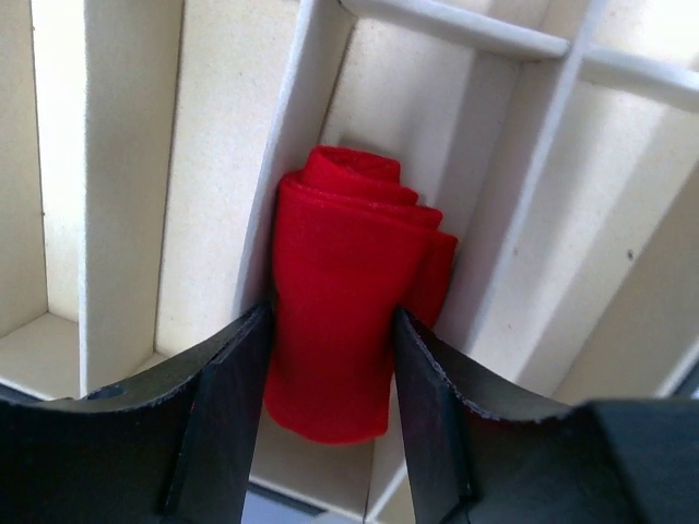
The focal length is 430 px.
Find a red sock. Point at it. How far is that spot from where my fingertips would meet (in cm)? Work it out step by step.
Where the fingertips would meet: pixel (330, 315), depth ≈ 14.9 cm
Red sock: pixel (357, 251), depth ≈ 11.8 cm
Ahead = object depth − fingertip depth = 11.8 − 14.9 = -3.1 cm
Right of the fingertips ≈ 0.9 cm
Down from the fingertips ≈ -2.1 cm
Straight-line distance = √(ahead² + right² + down²) = √((-3.1)² + 0.9² + (-2.1)²) = 3.9 cm
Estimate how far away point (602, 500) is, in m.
0.03
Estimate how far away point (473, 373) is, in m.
0.09
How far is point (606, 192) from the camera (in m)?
0.14
